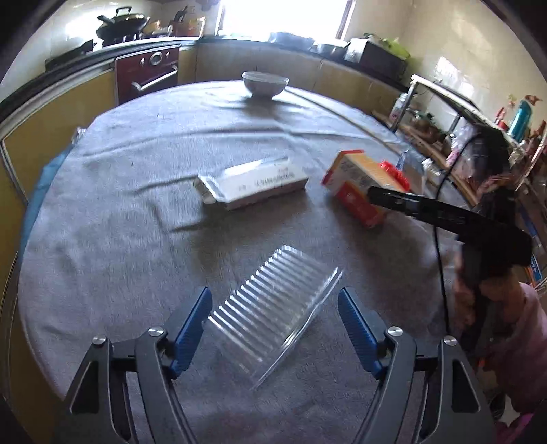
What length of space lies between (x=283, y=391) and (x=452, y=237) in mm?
350

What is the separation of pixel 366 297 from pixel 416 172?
0.258m

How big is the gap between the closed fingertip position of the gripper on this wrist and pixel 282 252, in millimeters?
52

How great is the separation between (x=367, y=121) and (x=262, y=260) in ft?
1.947

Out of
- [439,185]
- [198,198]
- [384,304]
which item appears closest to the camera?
[384,304]

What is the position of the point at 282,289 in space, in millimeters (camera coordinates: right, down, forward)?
(8, 42, 155)

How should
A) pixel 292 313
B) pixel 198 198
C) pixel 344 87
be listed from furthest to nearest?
pixel 344 87
pixel 198 198
pixel 292 313

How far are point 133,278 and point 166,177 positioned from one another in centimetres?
12.3

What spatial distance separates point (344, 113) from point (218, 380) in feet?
2.132

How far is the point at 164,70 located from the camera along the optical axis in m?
0.631

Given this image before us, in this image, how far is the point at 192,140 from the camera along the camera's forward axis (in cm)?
26.5

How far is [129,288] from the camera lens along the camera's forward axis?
130mm

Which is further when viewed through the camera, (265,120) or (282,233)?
(265,120)

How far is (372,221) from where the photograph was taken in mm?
213

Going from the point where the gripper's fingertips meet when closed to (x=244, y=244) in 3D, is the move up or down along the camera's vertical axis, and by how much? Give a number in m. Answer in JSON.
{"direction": "up", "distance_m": 0.026}

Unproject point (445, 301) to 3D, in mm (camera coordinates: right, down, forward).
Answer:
(206, 80, 177)

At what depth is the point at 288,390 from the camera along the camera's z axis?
11.1 cm

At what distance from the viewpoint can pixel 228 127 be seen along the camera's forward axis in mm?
305

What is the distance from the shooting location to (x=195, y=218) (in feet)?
0.600

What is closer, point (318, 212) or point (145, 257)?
point (145, 257)

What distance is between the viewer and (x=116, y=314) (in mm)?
115

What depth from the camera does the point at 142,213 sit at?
0.173 m

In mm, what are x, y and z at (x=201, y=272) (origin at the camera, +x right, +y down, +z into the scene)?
(-55, 30, 153)

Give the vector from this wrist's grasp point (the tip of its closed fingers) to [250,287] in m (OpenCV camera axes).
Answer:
(-0.016, 0.005, 0.023)

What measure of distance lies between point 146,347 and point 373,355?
8.9 cm

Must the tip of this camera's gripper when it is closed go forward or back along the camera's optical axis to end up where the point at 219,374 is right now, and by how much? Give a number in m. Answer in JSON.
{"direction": "back", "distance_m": 0.020}

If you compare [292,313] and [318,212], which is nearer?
[292,313]
